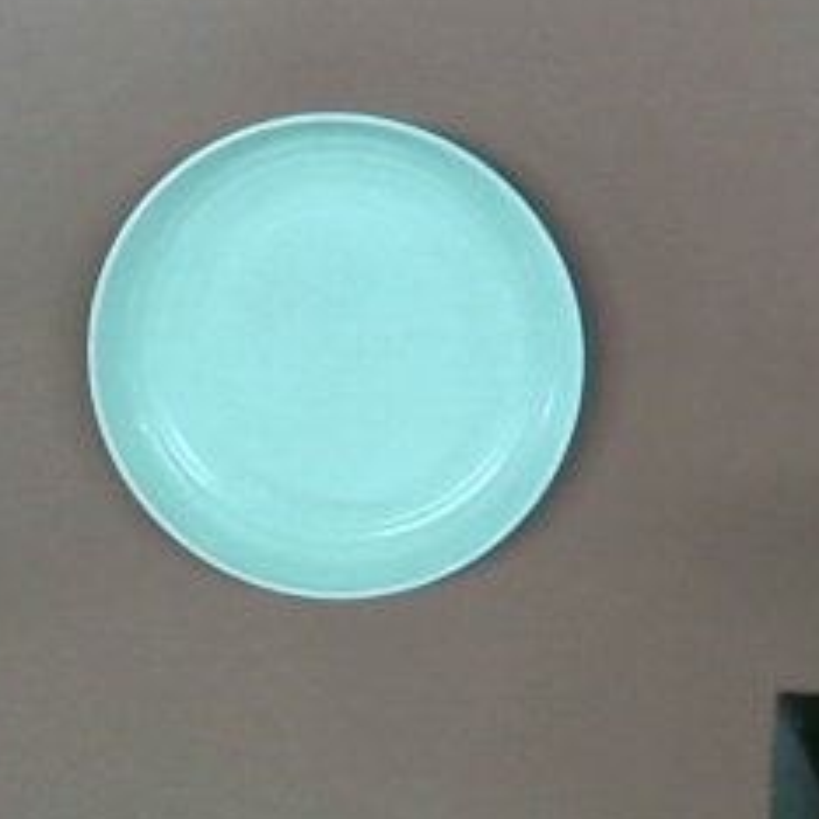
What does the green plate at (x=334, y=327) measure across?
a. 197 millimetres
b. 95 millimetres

a

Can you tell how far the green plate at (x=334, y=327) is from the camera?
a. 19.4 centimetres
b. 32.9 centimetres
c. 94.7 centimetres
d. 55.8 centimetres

d

